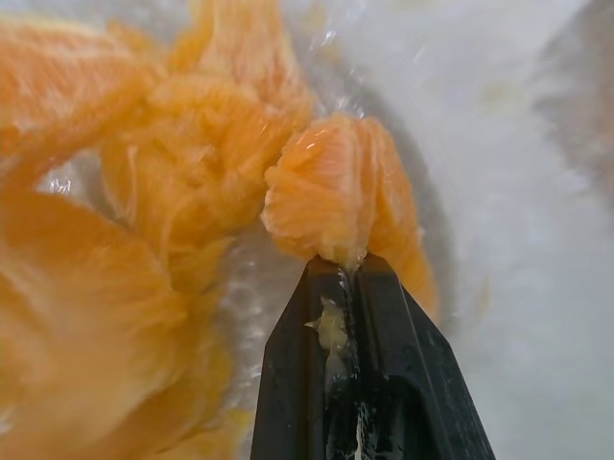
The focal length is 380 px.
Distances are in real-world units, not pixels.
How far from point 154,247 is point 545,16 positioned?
0.573ft

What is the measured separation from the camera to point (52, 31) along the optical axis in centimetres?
9.5

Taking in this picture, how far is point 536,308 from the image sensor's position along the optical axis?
0.434 ft

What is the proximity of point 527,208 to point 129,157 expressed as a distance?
136 mm

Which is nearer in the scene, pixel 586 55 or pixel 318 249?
pixel 318 249

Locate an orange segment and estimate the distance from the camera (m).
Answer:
(336, 201), 0.091 m

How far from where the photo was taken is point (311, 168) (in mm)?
97

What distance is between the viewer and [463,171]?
134mm

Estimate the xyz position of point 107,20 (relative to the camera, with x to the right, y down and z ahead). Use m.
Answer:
(-0.058, -0.062, 0.108)

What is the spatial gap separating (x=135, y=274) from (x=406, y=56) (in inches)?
4.63

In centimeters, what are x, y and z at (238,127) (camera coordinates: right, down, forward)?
(-1.9, -3.0, 10.9)

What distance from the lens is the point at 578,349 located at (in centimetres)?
13.3

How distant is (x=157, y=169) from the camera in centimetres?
10.5

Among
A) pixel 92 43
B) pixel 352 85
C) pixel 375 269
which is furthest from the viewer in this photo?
pixel 352 85

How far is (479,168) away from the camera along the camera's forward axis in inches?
5.36

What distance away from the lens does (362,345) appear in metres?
0.066

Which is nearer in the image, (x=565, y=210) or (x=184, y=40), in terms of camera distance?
(x=184, y=40)

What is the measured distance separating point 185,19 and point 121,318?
8.9 cm
